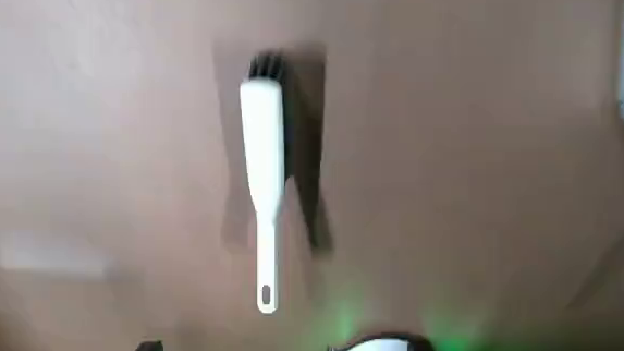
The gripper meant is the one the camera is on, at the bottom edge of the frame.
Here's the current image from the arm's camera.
The up/down offset of the slim white brush at (261, 91) from the tool axis, in the gripper's frame, is twelve centimetres up.
The straight-line distance between the gripper tips and the brush handle at (266, 263) is thirty-four centimetres.
The left-right offset of the slim white brush at (261, 91) with respect to the end effector is four centimetres to the left.
Counting only the direction the gripper points, the slim white brush at (261, 91) is ahead of the jaw tips by twenty-five centimetres.
